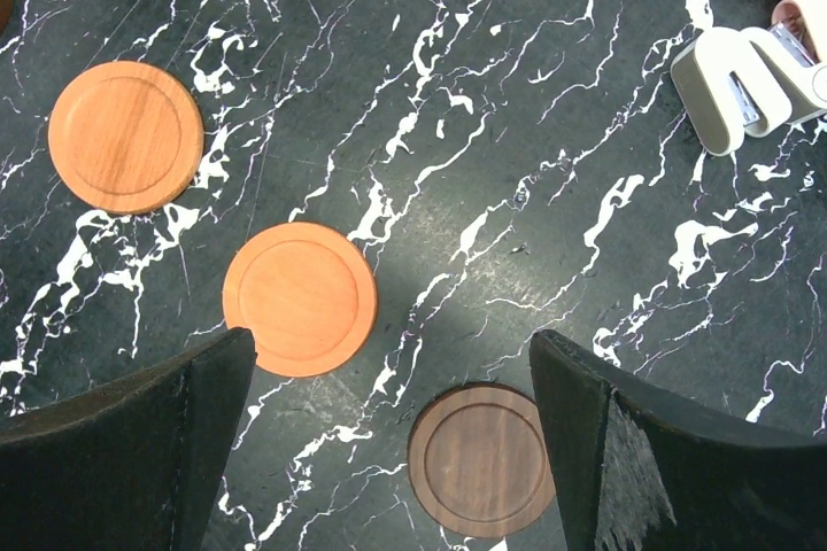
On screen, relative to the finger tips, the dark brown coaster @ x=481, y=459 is lower.
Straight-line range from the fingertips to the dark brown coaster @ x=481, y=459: 17 centimetres.
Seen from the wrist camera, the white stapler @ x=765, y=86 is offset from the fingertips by 20 centimetres to the right.
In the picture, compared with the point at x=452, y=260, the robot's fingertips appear lower.
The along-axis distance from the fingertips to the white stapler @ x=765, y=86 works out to 17 centimetres.
